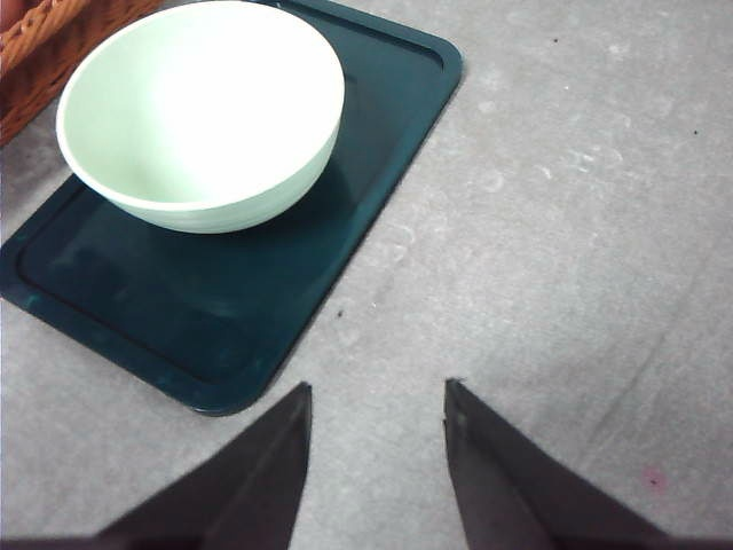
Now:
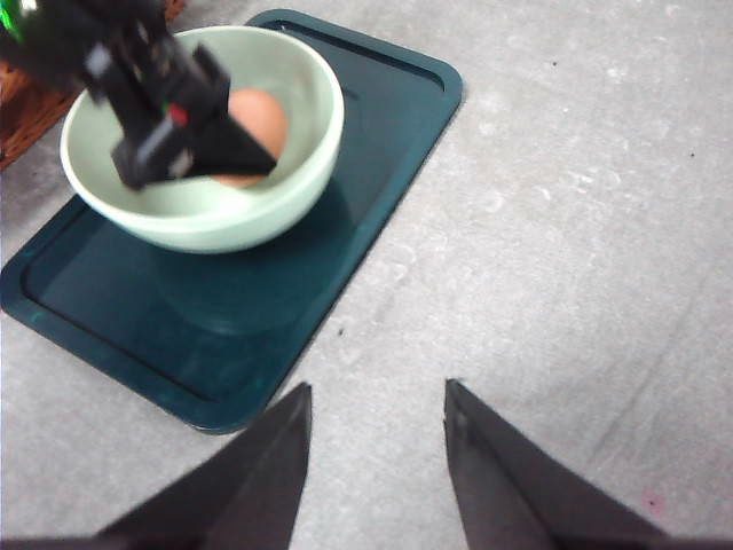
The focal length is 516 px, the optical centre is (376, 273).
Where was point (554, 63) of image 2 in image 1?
[555, 40]
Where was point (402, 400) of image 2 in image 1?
[402, 381]
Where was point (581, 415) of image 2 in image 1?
[582, 394]
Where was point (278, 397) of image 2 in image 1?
[278, 383]
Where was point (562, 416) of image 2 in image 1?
[563, 396]
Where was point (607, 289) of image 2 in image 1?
[609, 268]
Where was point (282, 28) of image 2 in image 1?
[277, 4]
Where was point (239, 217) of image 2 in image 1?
[236, 196]
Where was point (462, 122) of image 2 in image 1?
[461, 100]
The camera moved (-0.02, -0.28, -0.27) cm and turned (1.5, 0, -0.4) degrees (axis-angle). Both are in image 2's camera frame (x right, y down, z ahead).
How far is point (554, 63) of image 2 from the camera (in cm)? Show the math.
In image 1: (555, 40)
Lens distortion: small
Corrected for the turn = (555, 40) rotated by (-1.5, 0, 0.4) degrees = (555, 57)
Parallax in y = 57 - 63 = -6 px, too small to triangulate
Estimated depth ~ 35.1 cm
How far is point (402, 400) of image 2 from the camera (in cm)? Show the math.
In image 1: (402, 381)
Lens distortion: small
Corrected for the turn = (402, 381) rotated by (-1.5, 0, 0.4) degrees = (401, 395)
Parallax in y = 395 - 400 = -5 px, too small to triangulate
Estimated depth ~ 24.5 cm
